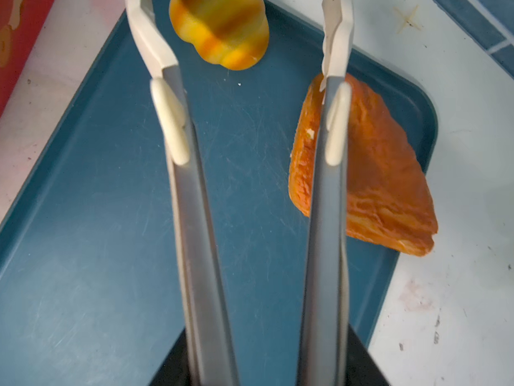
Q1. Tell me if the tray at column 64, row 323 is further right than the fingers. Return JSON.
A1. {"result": false}

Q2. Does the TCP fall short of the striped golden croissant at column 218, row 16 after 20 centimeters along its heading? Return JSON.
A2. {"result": false}

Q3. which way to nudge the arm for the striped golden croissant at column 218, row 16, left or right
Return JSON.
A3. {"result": "left"}

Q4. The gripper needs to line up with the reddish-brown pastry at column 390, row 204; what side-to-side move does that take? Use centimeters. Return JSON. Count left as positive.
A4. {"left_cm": -8.9}

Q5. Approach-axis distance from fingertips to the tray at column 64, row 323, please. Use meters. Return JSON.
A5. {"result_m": 0.068}

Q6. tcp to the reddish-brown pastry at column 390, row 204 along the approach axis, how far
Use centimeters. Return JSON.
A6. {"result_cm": 9.7}

